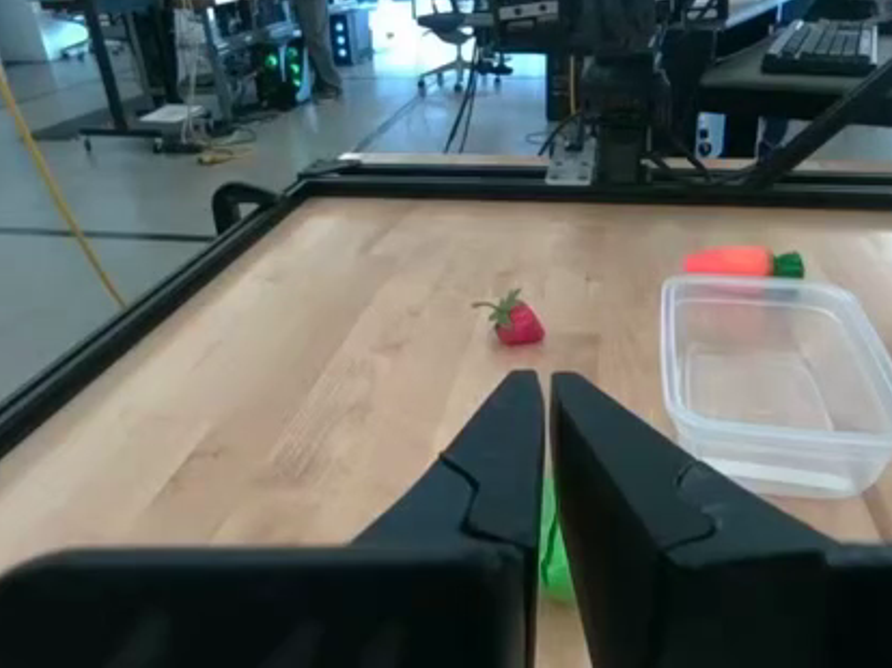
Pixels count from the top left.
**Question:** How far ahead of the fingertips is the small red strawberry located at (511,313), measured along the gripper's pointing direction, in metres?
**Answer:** 0.373 metres.

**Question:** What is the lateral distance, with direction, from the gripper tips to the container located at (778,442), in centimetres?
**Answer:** Right: 13.0 centimetres.

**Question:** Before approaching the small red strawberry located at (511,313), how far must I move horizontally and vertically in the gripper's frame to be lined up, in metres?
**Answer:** Right: 0.007 metres, down: 0.136 metres.

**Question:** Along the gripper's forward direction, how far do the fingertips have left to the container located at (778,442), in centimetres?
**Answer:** 19.1 centimetres.

